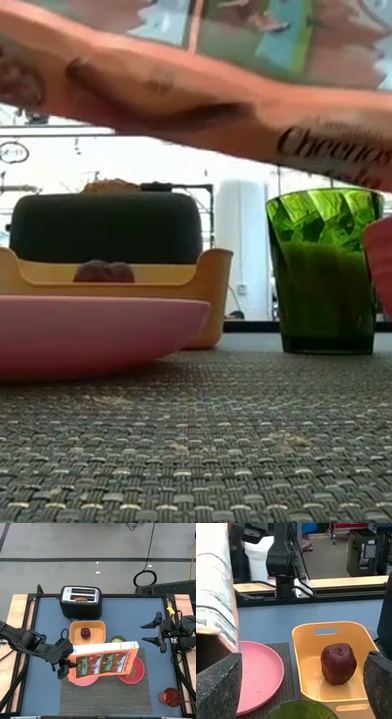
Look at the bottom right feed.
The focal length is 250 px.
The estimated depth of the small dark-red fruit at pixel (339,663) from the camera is 424 millimetres.
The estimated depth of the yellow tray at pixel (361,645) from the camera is 491 millimetres.
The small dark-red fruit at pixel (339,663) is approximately 60 millimetres in width.
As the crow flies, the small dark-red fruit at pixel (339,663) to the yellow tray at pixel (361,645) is 93 millimetres.
